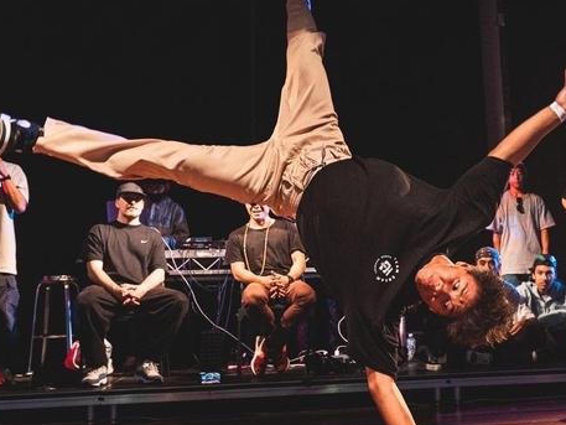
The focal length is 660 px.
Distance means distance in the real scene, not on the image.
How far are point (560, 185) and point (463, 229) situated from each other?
4715 mm

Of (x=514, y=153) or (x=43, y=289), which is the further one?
(x=43, y=289)

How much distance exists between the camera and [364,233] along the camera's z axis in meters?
2.46

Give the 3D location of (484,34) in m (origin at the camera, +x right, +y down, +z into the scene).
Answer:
(2.12, -1.87, 6.83)

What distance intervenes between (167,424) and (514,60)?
16.8 ft

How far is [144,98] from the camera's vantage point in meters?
6.33

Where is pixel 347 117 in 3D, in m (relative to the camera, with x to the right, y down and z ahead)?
(0.67, -0.98, 6.75)

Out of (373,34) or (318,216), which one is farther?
(373,34)

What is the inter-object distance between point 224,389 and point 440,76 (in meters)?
4.32

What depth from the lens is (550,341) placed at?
5340 mm

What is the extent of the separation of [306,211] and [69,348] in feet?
8.46

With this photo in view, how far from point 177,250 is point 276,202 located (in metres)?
2.77

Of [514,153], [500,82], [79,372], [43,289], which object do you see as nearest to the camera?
[514,153]

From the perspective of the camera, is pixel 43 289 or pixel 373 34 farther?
pixel 373 34

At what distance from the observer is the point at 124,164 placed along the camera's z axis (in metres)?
2.94

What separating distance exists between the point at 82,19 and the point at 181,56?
37.4 inches

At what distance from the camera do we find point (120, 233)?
4.80 metres

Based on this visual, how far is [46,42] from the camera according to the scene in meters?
6.11

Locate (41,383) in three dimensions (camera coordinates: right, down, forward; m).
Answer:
(-1.53, 1.08, 4.20)

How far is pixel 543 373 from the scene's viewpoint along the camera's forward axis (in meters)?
4.23

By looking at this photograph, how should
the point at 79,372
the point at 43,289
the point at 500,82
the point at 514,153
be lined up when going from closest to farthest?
1. the point at 514,153
2. the point at 79,372
3. the point at 43,289
4. the point at 500,82

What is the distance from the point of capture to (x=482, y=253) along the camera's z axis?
5.25 metres

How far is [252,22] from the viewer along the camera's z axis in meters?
6.51
